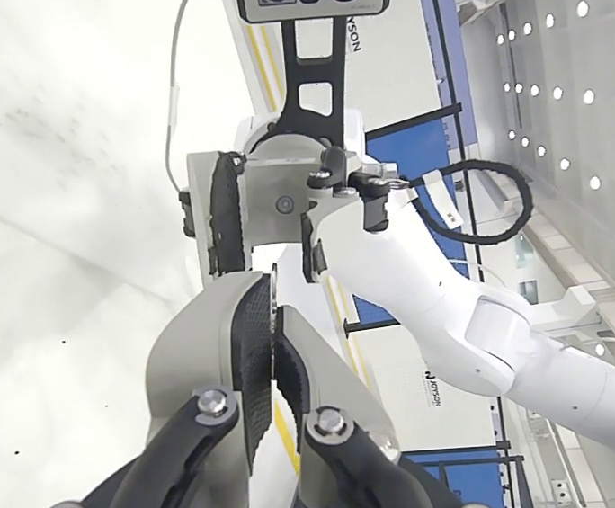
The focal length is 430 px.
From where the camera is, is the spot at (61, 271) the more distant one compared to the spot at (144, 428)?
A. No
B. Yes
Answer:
A. No
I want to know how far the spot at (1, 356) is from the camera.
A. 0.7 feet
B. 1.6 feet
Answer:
A. 0.7 feet
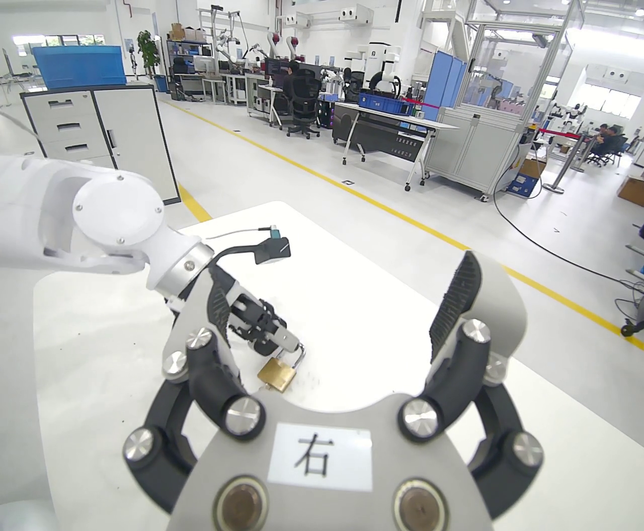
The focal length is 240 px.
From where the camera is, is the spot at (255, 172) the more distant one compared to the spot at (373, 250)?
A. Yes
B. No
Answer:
A. Yes
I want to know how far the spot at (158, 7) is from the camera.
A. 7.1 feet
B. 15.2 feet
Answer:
B. 15.2 feet
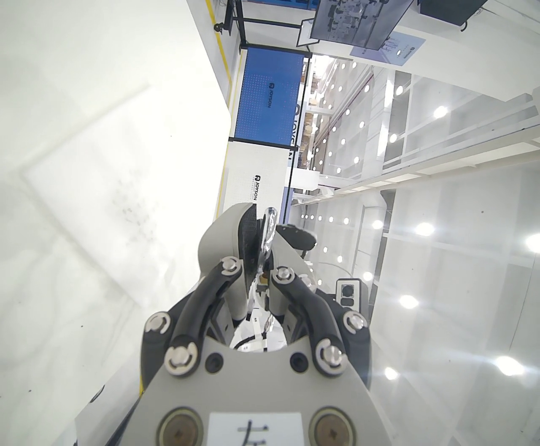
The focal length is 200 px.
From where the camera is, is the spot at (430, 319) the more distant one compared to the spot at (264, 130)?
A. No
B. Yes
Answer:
B. Yes
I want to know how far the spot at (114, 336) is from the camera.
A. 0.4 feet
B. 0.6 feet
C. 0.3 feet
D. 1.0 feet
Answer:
D. 1.0 feet
